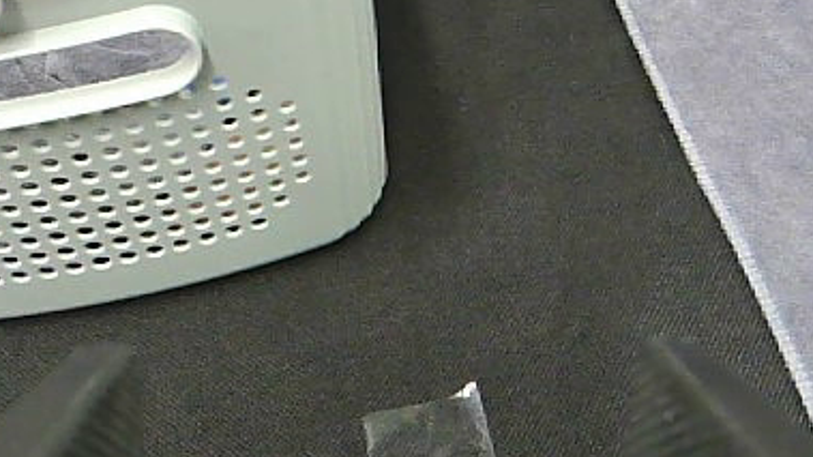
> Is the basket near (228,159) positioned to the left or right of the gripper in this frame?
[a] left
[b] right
a
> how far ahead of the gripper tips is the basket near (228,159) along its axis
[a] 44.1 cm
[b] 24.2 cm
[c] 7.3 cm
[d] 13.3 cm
b
